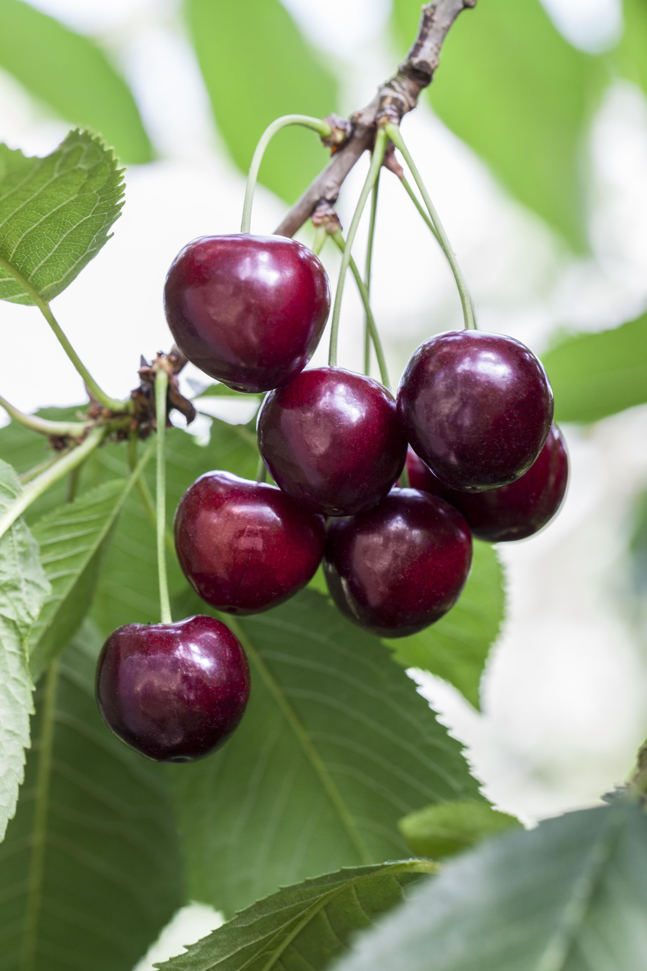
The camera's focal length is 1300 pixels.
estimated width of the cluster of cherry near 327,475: 0.08m
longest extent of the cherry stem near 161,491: 0.04m
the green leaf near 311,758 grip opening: 0.06m
